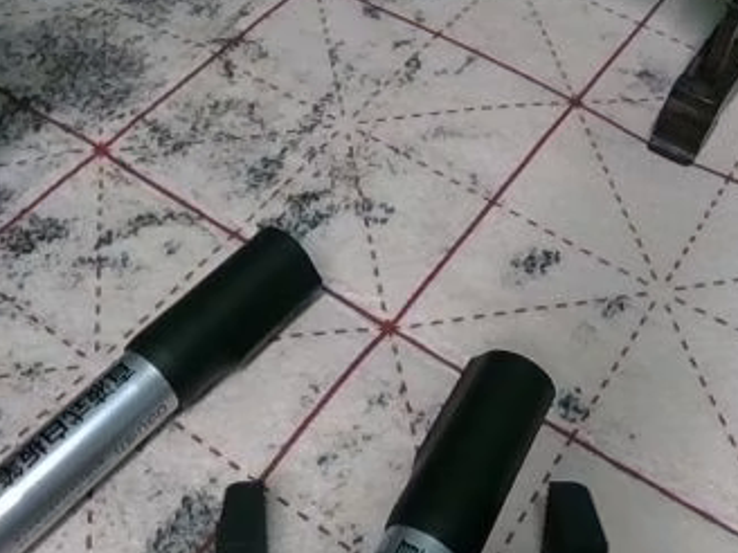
Question: Along the optical axis, what's the offset from the surface at (325, 360) to the surface at (586, 1) (m)? Number only.
Answer: 0.088

Question: What is the depth value of the surface at (552, 394) (m)? Number only.
Answer: 0.195

Question: How far away from the viewer does the surface at (473, 270) sit (m)? Number only.
Answer: 0.229

Question: What's the distance from my viewpoint to the surface at (259, 77) (m)? Number only.
Answer: 0.271

Question: What's the depth to the surface at (10, 291) (m)? Number only.
Answer: 0.222

Question: what depth is the surface at (5, 394) at
(Unit: m) Number only.
Answer: 0.204

